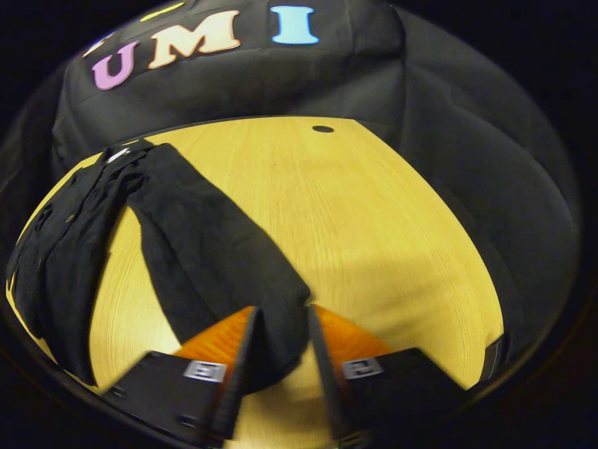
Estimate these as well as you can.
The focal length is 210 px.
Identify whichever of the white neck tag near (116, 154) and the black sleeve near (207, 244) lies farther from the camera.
Farther: the white neck tag

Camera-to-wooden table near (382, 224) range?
239 mm or so.

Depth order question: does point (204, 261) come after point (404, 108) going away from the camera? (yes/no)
No.

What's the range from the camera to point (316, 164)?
It's about 335 mm away.

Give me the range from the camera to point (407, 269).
Around 194 mm.

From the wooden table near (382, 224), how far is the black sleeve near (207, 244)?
202 mm or so.

